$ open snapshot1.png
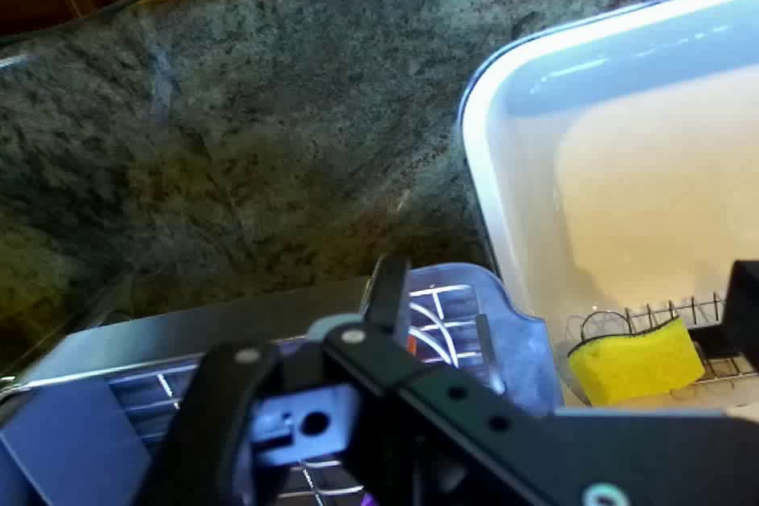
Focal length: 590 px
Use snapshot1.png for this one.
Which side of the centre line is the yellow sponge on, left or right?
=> right
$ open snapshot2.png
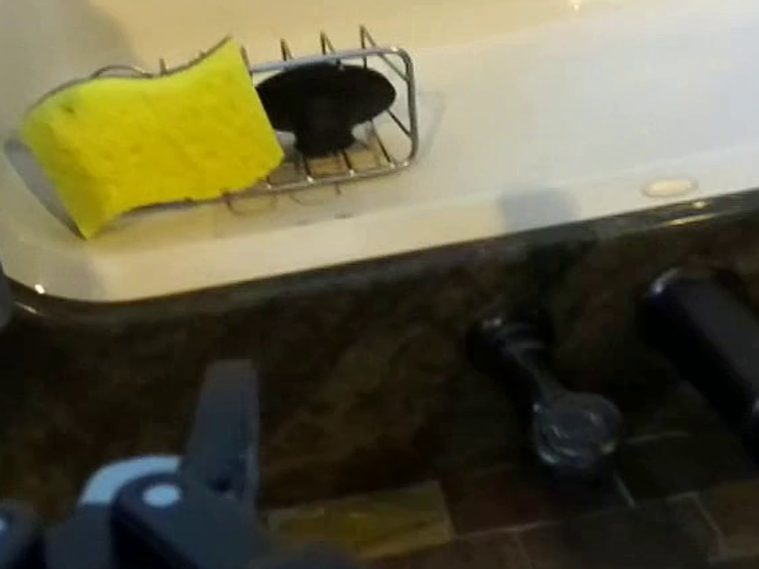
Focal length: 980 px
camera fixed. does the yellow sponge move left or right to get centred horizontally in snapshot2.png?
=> right
